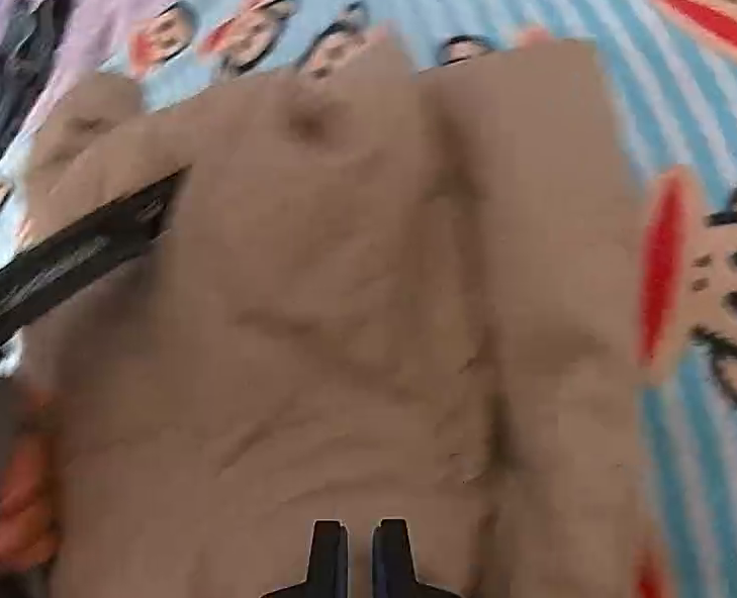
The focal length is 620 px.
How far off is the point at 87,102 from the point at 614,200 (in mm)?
283

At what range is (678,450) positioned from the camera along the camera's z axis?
0.17 m

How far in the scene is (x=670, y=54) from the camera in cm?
21.0

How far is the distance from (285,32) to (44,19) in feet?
1.92

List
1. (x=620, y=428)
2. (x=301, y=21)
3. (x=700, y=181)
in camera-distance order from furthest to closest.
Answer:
(x=301, y=21), (x=700, y=181), (x=620, y=428)

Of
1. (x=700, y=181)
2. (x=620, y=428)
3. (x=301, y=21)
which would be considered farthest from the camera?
(x=301, y=21)

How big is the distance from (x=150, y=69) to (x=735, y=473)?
486 mm

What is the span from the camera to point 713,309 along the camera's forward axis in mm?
179

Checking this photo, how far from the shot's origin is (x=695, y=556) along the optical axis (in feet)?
0.53

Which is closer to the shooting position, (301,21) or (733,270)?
(733,270)

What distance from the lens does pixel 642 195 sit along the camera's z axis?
20.5 cm

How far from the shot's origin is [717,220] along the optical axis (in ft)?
0.61

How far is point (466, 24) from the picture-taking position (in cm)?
28.0

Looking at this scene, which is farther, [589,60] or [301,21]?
[301,21]

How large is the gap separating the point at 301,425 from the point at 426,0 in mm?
234

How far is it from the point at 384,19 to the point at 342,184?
17.4 cm

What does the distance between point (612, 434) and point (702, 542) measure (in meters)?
0.05

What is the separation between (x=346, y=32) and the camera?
0.33 metres

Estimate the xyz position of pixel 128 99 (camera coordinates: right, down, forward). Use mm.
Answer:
(-127, -111, 306)

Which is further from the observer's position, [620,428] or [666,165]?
[666,165]

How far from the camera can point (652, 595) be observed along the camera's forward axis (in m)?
0.16

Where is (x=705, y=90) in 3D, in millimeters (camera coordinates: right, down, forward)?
(125, -82, 198)

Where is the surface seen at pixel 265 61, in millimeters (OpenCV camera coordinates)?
(-64, -154, 374)
